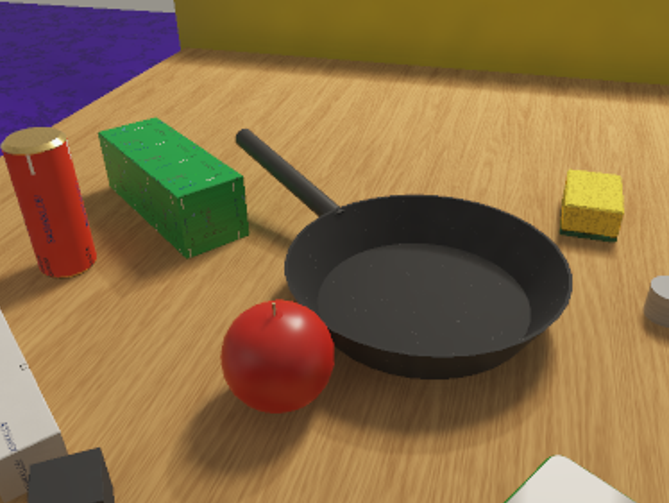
Under 31 cm from the camera, the box located at column 176, row 185?
no
How far is the pan located at column 419, row 276 away from the box located at column 176, row 185?
24.7 cm
Next, the distance between point column 621, row 349 and point column 287, row 264.
28.1 cm
Depth reading at the pan located at column 419, row 276?
60.6 cm
Depth of point column 623, row 135 from the viewer?
88.4 cm
how far is it point column 603, row 201 to point column 77, row 444
52.6 cm
What distance is point column 419, row 269 from the camera at?
61.6 cm
For this image, is point column 77, row 444 less than 100 cm away from the camera?
yes
